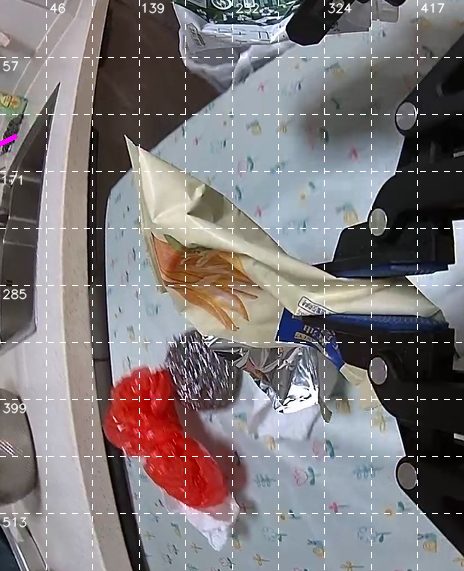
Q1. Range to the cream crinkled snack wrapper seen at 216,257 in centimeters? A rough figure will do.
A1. 11

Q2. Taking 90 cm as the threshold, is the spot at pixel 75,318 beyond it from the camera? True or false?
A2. False.

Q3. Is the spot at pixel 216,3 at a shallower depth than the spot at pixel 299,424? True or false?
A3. True.

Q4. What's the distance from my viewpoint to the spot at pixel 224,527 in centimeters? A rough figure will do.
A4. 23

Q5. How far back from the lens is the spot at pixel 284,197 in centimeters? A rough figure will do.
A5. 28

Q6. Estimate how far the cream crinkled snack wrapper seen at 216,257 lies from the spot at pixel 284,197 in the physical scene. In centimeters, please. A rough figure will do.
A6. 19

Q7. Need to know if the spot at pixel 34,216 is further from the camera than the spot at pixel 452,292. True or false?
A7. True.

